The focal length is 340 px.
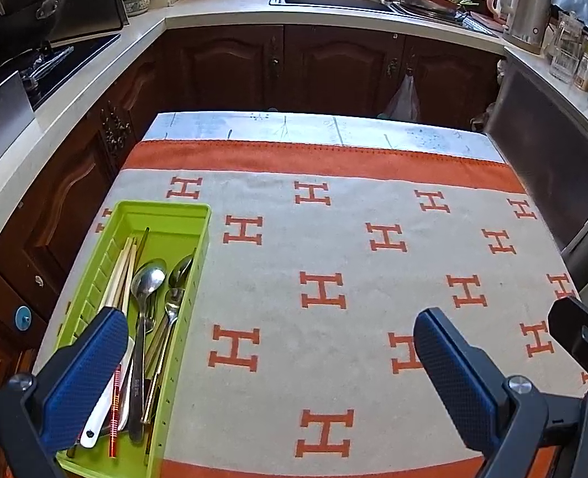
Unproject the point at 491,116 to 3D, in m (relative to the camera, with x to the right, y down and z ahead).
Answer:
(0.693, -0.404, 0.976)

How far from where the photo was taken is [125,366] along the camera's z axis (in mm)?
275

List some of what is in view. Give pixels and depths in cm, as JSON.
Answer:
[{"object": "orange-and-cream H-pattern cloth", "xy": [386, 277], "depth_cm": 37.3}, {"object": "lime-green utensil tray", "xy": [159, 209], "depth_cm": 37.0}]

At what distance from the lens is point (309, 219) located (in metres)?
0.42

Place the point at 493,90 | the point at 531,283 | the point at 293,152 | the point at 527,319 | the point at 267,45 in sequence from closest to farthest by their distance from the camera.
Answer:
the point at 527,319 < the point at 531,283 < the point at 293,152 < the point at 267,45 < the point at 493,90

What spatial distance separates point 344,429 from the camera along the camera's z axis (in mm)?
266

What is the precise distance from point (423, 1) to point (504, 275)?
3.406 feet

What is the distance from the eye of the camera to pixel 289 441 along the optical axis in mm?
257

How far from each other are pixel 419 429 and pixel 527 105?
0.96 meters

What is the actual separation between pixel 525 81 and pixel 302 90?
0.71 meters

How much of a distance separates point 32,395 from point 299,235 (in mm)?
358

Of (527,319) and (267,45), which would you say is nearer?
(527,319)

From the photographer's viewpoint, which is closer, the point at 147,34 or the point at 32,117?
the point at 32,117

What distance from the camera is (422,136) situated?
22.73 inches

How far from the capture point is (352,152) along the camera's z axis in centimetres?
52.0

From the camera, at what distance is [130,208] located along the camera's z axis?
36.9 cm

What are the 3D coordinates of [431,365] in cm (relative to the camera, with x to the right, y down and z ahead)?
(4.5, 4.1, 9.9)

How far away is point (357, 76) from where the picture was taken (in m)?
0.95
